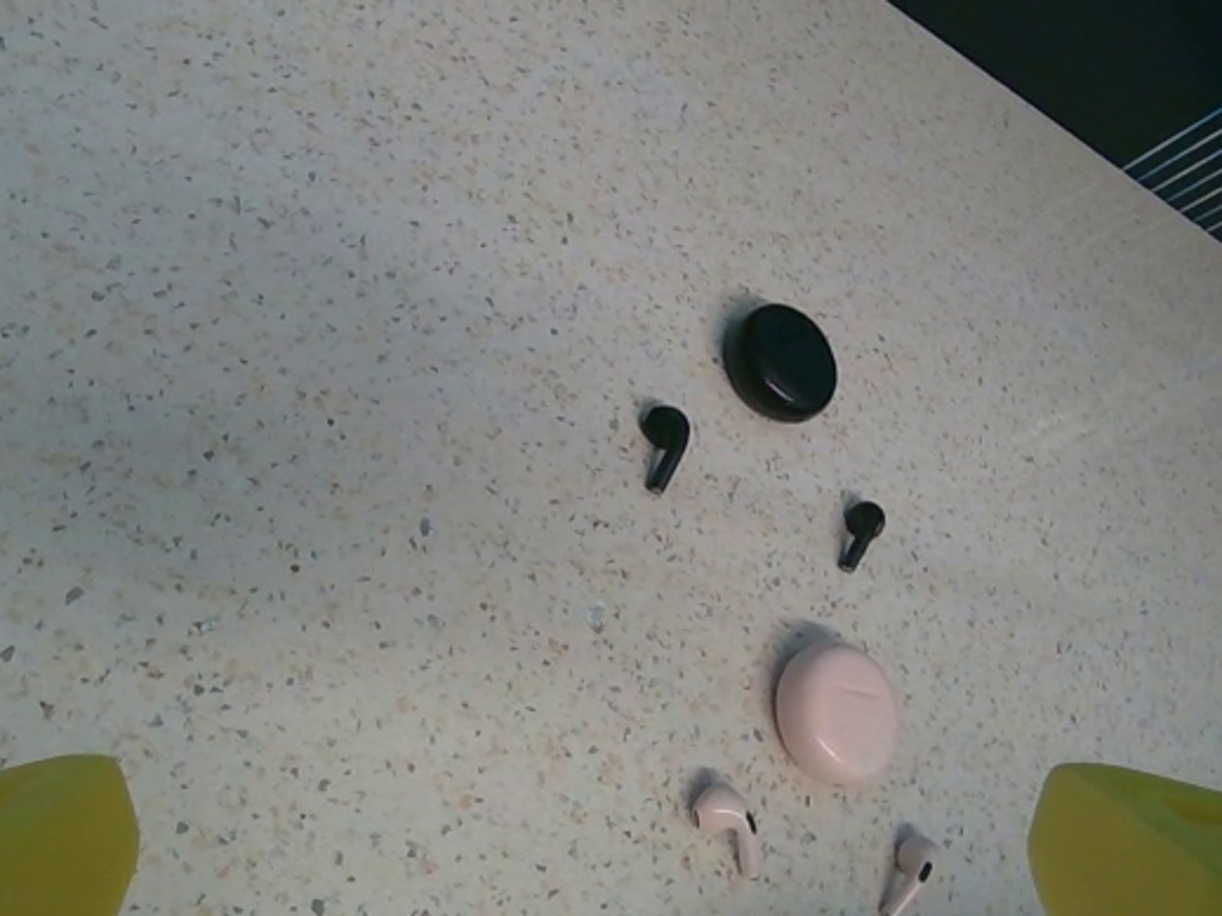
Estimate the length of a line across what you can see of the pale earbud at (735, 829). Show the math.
Real span ≈ 2.9 cm
Opposite edges: (702, 792), (762, 858)
Span in the image = sqrt((762 - 702)^2 + (858 - 792)^2) = 89 px
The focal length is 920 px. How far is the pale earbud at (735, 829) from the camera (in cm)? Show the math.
Distance from the camera = focal length * real span / span in the image = 920 * 2.9 / 89 = 30.0 cm
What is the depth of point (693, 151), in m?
0.403
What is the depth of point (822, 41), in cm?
49.3
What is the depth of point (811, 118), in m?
0.462
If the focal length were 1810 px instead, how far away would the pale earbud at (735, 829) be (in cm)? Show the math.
Distance from the camera = focal length * real span / span in the image = 1810 * 2.9 / 89 = 59.0 cm
